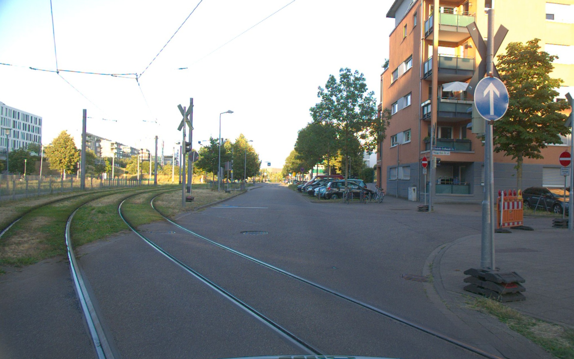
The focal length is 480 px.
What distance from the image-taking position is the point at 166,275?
737cm

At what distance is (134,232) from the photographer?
41.9 ft

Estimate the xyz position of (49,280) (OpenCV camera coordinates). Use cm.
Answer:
(-351, 143, 699)

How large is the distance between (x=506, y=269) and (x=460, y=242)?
13.2 ft

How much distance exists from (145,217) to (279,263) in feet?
29.9

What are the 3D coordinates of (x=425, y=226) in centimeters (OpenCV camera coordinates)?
(463, 166, 1670)

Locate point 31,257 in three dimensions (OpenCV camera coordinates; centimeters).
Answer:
(-468, 138, 869)

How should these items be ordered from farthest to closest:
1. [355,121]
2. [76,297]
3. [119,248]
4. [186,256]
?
[355,121]
[119,248]
[186,256]
[76,297]

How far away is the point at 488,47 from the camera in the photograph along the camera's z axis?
8.54 m

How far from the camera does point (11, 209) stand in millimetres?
18058

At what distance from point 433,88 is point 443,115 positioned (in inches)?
73.4

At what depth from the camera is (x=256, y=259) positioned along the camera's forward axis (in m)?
9.32

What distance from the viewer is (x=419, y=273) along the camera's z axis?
847 cm

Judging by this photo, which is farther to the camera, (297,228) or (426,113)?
(426,113)

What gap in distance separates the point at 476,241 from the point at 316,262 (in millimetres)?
5777

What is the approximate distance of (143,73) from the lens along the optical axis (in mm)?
21861

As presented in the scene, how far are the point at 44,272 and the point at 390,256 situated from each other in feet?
21.3

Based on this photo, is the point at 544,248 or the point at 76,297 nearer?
the point at 76,297

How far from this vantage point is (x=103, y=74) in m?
21.4

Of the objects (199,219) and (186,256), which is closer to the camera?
(186,256)

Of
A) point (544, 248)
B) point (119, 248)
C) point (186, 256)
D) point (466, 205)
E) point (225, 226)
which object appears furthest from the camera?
point (466, 205)

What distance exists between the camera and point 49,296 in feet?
19.8

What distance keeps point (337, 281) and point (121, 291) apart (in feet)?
10.3
